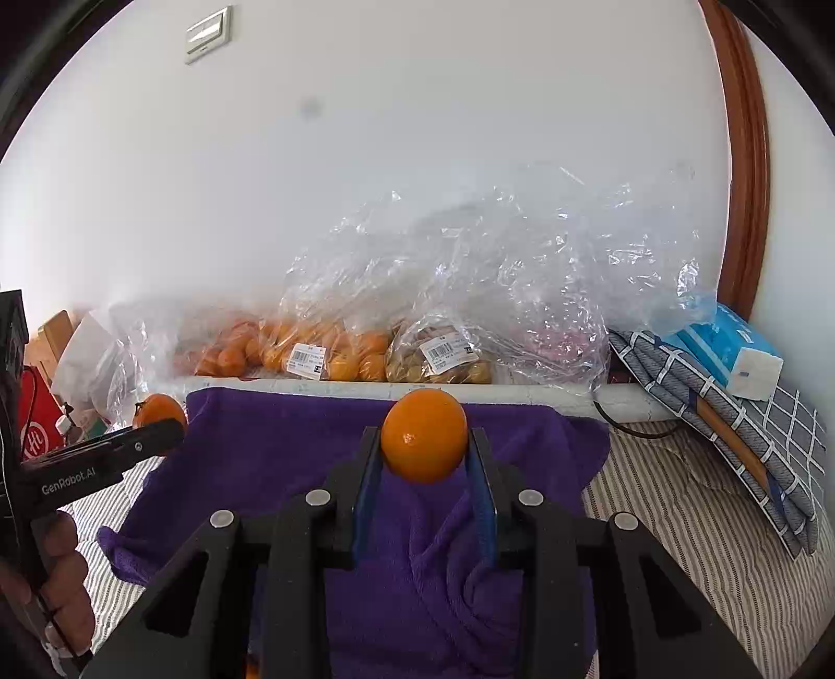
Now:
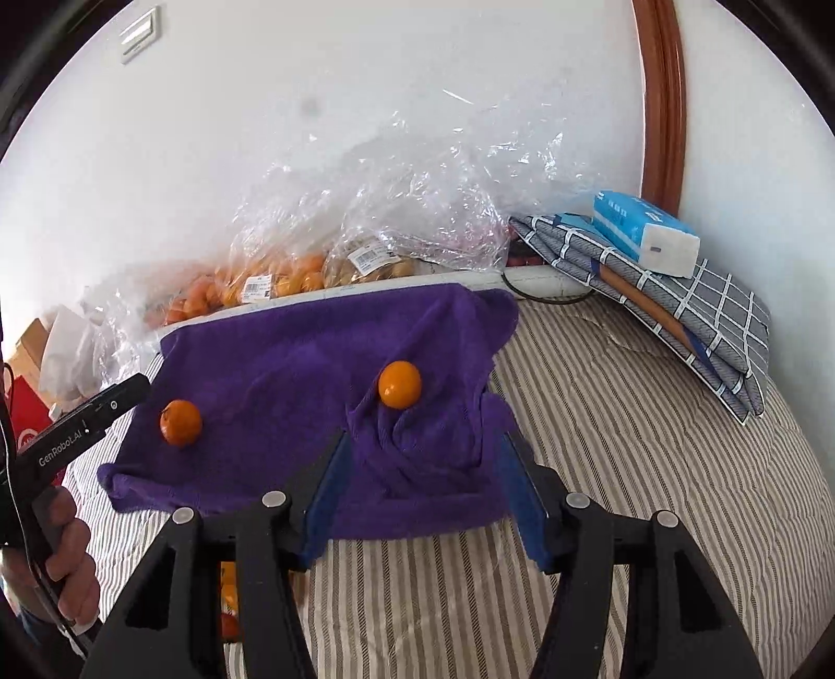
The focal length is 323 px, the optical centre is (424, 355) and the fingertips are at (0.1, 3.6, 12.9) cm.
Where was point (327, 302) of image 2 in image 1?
[394, 404]
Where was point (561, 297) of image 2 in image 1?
[649, 428]
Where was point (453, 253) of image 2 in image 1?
[546, 367]
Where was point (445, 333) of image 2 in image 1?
[532, 465]
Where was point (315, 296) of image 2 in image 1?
[379, 393]
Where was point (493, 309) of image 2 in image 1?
[583, 439]
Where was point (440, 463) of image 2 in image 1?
[513, 626]
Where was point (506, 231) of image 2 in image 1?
[607, 349]
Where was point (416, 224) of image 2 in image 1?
[502, 320]
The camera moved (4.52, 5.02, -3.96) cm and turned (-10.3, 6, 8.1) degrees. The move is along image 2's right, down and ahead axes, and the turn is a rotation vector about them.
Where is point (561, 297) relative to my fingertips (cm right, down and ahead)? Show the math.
Same point in image 1: (649, 428)
Lens distortion: too large to triangulate
Depth ≈ 31.2 cm
Right of the camera ≈ 14.4 cm
Down from the camera ≈ -6.0 cm
Offset = (right, down, depth) − fingertips = (14.4, -6.0, 31.2) − (0.1, 3.6, 12.9) = (14.3, -9.6, 18.3) cm
If I closed now, would that point be between the fingertips? no
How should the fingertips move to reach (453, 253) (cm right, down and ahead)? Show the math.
Same point in image 1: (546, 367)
Lens distortion: too large to triangulate
Depth ≈ 30.7 cm
Right of the camera ≈ 2.9 cm
Down from the camera ≈ -10.1 cm
Offset = (right, down, depth) − fingertips = (2.9, -10.1, 30.7) − (0.1, 3.6, 12.9) = (2.8, -13.7, 17.8) cm
If I closed now, would that point be between the fingertips? no
